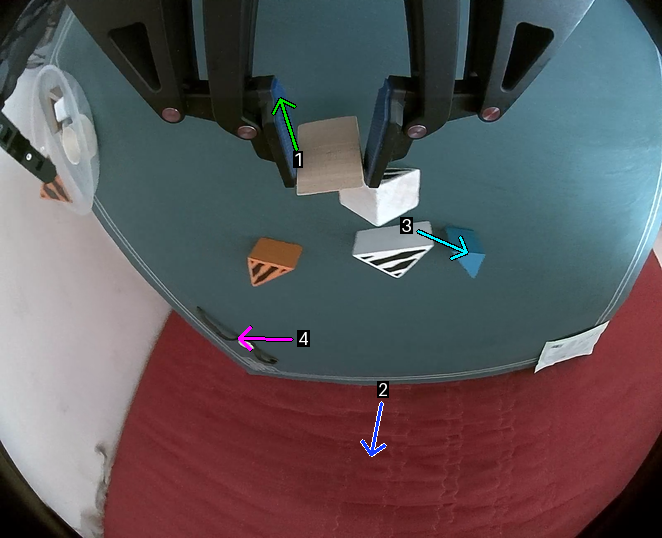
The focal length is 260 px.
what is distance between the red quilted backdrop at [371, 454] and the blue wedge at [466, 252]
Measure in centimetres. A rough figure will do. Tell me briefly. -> Close to 41cm.
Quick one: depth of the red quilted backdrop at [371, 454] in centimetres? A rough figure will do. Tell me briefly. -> About 34cm from the camera.
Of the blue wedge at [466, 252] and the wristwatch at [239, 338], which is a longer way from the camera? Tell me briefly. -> The wristwatch.
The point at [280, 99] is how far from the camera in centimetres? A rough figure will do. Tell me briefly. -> Depth: 7cm.
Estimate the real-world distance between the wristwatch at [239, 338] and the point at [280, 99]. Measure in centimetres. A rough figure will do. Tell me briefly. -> About 41cm.
